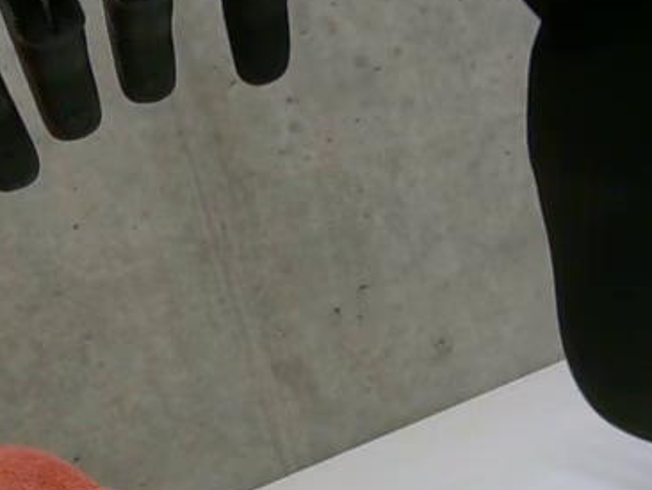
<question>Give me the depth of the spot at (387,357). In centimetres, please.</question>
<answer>I'd estimate 78.9 centimetres.</answer>
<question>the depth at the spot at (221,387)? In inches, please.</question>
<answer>Approximately 28.2 inches.</answer>
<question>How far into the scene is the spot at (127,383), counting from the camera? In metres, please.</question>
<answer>The depth is 0.680 metres.</answer>
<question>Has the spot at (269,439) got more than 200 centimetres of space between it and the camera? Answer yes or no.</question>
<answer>No.</answer>
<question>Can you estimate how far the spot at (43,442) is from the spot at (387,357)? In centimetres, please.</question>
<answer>Looks like 37.8 centimetres.</answer>
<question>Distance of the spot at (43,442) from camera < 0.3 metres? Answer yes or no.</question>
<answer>No.</answer>
